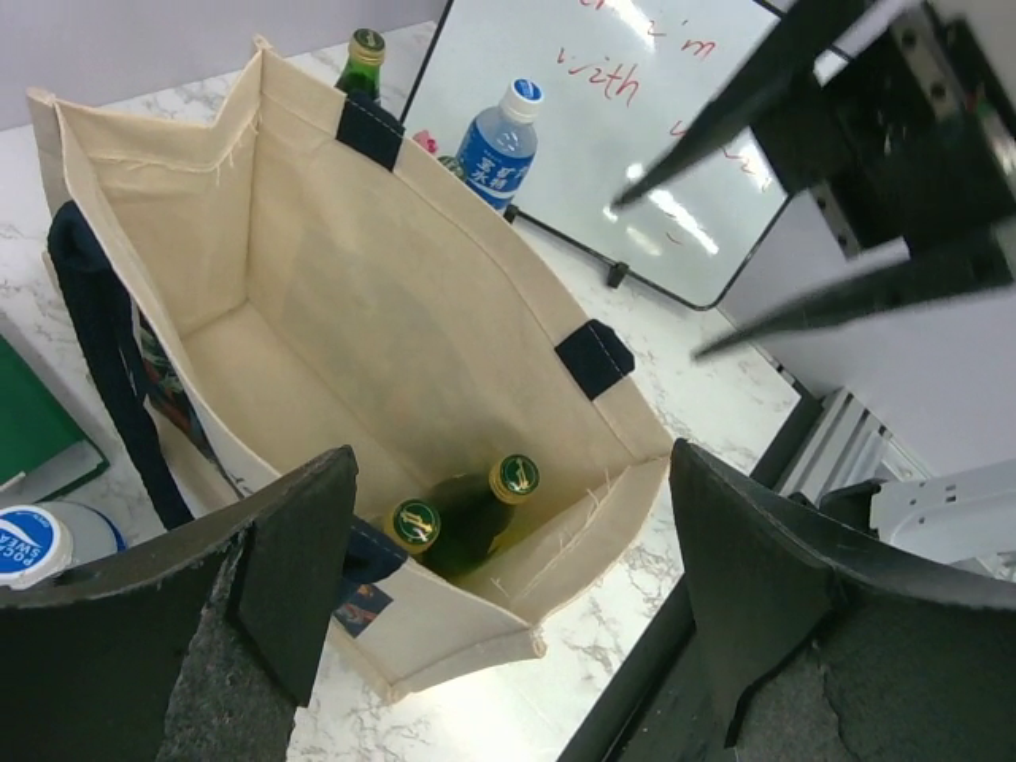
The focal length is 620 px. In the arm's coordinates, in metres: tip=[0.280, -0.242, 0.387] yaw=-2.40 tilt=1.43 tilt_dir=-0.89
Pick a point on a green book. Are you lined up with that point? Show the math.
Green book: at (48, 456)
Where the gripper would land if it went straight down: (405, 575)
Gap right in the picture ≈ -0.191 m
Gap up in the picture ≈ 0.096 m
Picture right, in the arm's axes = (cos(yaw), sin(yaw)) = (cos(-2.40), sin(-2.40)) = (-0.737, -0.675)
Picture up, in the arm's axes = (-sin(yaw), cos(yaw)) = (0.675, -0.737)
Move = gap right × picture right + gap up × picture up = -0.191 × (-0.737, -0.675) + 0.096 × (0.675, -0.737) = (0.206, 0.058) m
New position = tip + move = (0.280, -0.242) + (0.206, 0.058) = (0.486, -0.184) m
Length of the move = √(0.206² + 0.058²) = 0.214 m
Lined up (within 0.02 m)? 0.214 ≥ 0.02, so no
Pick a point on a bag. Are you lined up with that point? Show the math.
Bag: at (329, 292)
Where the gripper would land if it went straight down: (405, 575)
Gap right in the picture ≈ -0.048 m
Gap up in the picture ≈ 0.236 m
Picture right, in the arm's axes = (cos(yaw), sin(yaw)) = (cos(-2.40), sin(-2.40)) = (-0.737, -0.675)
Picture up, in the arm's axes = (-sin(yaw), cos(yaw)) = (0.675, -0.737)
Move = gap right × picture right + gap up × picture up = -0.048 × (-0.737, -0.675) + 0.236 × (0.675, -0.737) = (0.195, -0.142) m
New position = tip + move = (0.280, -0.242) + (0.195, -0.142) = (0.475, -0.384) m
Length of the move = √(0.195² + (-0.142)²) = 0.241 m
Lined up (within 0.02 m)? 0.241 ≥ 0.02, so no
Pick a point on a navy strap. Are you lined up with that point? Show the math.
Navy strap: at (97, 300)
Where the gripper would land if it went straight down: (405, 575)
Gap right in the picture ≈ -0.144 m
Gap up in the picture ≈ 0.111 m
Picture right, in the arm's axes = (cos(yaw), sin(yaw)) = (cos(-2.40), sin(-2.40)) = (-0.737, -0.675)
Picture up, in the arm's axes = (-sin(yaw), cos(yaw)) = (0.675, -0.737)
Move = gap right × picture right + gap up × picture up = -0.144 × (-0.737, -0.675) + 0.111 × (0.675, -0.737) = (0.181, 0.015) m
New position = tip + move = (0.280, -0.242) + (0.181, 0.015) = (0.461, -0.227) m
Length of the move = √(0.181² + 0.015²) = 0.182 m
Lined up (within 0.02 m)? 0.182 ≥ 0.02, so no
